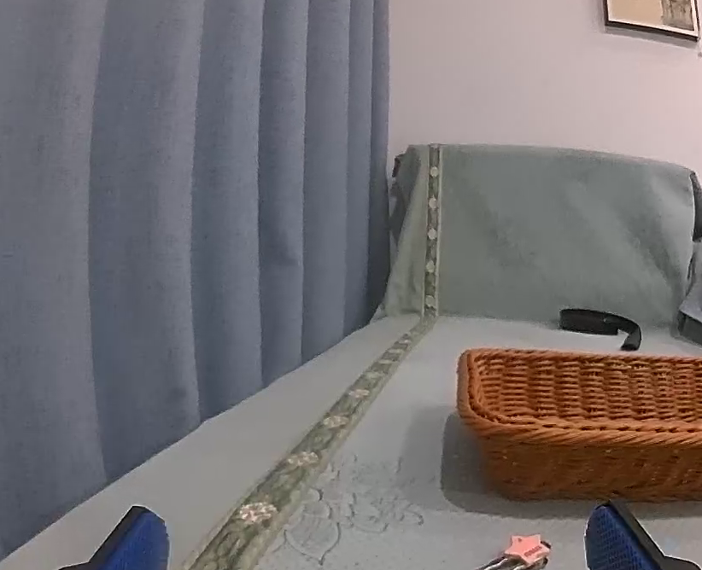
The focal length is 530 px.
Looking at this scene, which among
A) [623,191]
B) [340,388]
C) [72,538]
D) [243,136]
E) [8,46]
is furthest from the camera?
[623,191]

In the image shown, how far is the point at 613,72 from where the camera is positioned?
129.8 centimetres

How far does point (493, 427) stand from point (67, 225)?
382 mm

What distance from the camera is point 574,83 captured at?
1.33 m

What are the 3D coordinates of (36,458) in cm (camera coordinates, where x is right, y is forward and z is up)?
(-28.2, 38.7, -14.2)

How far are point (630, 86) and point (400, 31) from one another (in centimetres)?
69.2

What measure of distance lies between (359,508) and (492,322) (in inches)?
35.21

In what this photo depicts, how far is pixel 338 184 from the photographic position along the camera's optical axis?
39.05 inches

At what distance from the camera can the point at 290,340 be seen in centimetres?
86.6

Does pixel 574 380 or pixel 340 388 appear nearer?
pixel 574 380

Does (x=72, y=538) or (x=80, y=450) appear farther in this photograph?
(x=80, y=450)

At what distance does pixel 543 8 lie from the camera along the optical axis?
1337 mm

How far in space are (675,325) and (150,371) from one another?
1133 millimetres

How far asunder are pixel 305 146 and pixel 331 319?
0.33m

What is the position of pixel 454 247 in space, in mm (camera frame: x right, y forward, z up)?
(252, 1270, 94)

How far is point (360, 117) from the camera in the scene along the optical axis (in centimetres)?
126.4

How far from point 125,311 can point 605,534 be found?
506 mm

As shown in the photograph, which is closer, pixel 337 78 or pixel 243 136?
pixel 243 136

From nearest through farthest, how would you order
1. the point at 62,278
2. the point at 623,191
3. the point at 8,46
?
the point at 8,46
the point at 62,278
the point at 623,191

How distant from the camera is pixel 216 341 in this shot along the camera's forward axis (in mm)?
701

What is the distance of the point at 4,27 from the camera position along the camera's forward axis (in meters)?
0.33

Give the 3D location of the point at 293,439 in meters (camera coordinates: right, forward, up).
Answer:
(-0.049, 0.428, -0.129)

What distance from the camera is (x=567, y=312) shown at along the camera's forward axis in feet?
3.59
